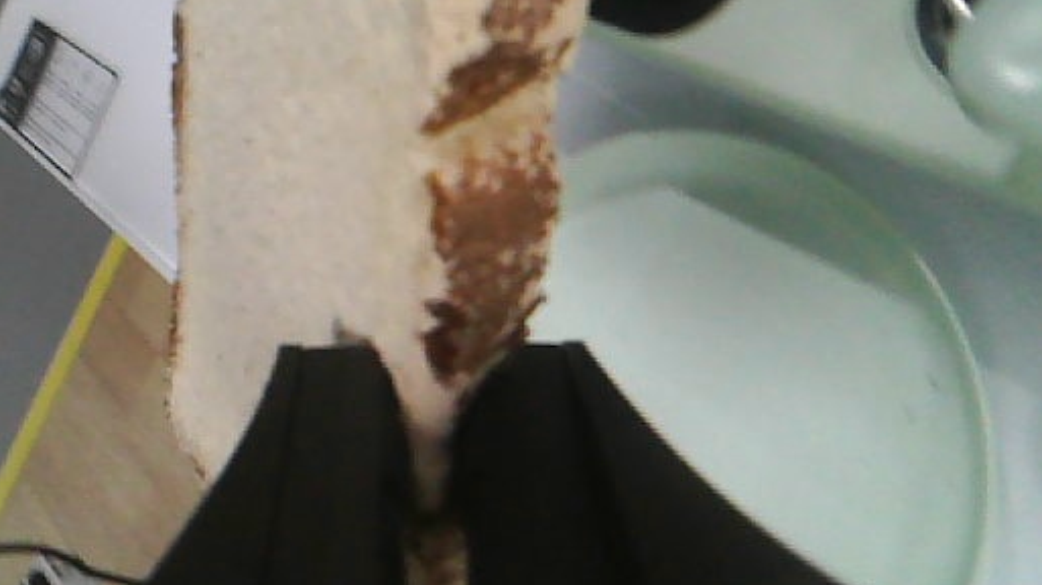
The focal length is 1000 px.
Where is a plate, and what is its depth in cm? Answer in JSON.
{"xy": [756, 309], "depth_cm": 32.1}
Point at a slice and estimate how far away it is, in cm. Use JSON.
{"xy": [382, 15], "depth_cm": 10.0}
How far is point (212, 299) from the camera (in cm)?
15.9
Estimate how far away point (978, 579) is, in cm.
25.6
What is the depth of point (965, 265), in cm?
29.0
